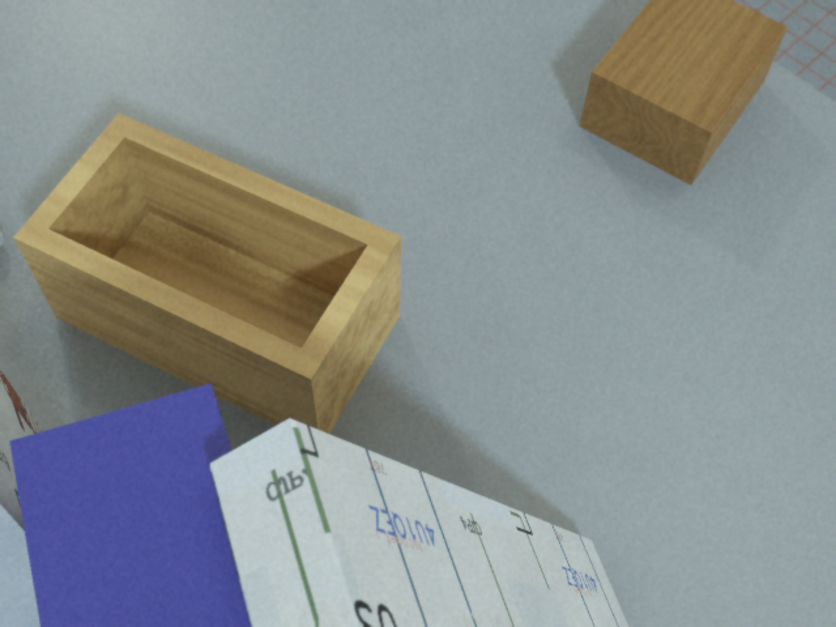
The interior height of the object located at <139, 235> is 3.3 centimetres.
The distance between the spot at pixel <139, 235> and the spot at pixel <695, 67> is 16.3 centimetres.
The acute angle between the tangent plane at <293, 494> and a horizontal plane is 30 deg.
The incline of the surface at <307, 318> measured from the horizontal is 0 deg.
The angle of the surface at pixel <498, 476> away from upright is 90 deg.
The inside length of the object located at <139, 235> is 7.0 centimetres.
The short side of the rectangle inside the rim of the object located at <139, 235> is 3.2 centimetres.
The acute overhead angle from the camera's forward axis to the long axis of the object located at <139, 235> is 65 deg.
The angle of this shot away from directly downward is 30 deg.
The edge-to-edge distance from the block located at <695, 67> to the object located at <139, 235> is 8.6 centimetres.
